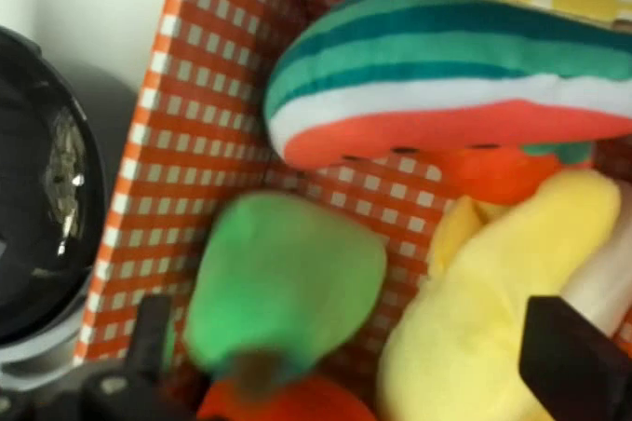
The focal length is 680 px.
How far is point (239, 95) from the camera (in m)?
0.245
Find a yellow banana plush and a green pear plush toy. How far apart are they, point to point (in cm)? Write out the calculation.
Yellow banana plush: pixel (461, 411), depth ≈ 22.7 cm
Green pear plush toy: pixel (291, 269), depth ≈ 22.2 cm
Offset across the image ≈ 7.4 cm
Depth offset = 22.7 - 22.2 = 0.5 cm
Straight-line distance = √(offset across the image² + depth offset²) = √(7.4² + 0.5²) = 7.4 cm
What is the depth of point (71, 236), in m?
0.227
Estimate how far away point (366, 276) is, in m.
0.229
